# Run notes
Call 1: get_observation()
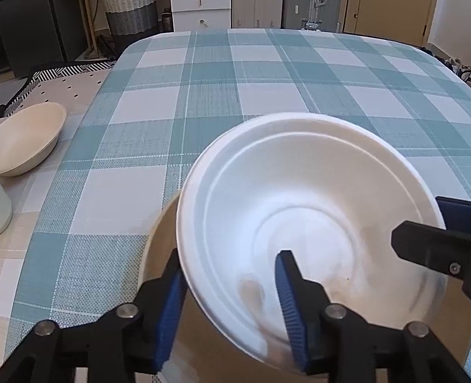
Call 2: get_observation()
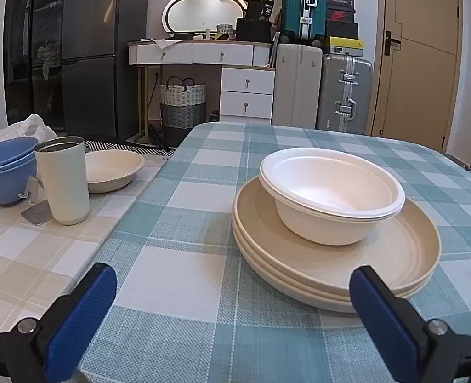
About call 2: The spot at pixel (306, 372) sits 16.6 centimetres from the camera.
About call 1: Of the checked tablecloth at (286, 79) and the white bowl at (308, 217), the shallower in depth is the white bowl.
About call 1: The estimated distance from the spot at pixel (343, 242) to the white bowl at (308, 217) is 2.7 centimetres.
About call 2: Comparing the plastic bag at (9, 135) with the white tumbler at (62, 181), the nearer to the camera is the white tumbler.
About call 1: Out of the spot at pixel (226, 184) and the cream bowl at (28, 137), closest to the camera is the spot at pixel (226, 184).
